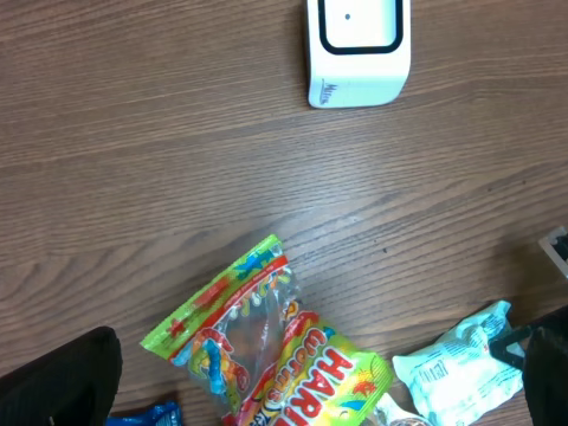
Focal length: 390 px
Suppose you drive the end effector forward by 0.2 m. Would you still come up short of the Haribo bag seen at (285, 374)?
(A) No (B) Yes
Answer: A
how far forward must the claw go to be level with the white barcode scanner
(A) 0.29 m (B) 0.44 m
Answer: A
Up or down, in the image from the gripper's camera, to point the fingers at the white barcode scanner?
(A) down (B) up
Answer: B
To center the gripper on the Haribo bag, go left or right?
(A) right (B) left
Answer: B
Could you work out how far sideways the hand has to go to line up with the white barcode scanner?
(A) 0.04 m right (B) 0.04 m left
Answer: A
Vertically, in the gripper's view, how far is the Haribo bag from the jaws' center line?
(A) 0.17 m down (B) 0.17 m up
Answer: A
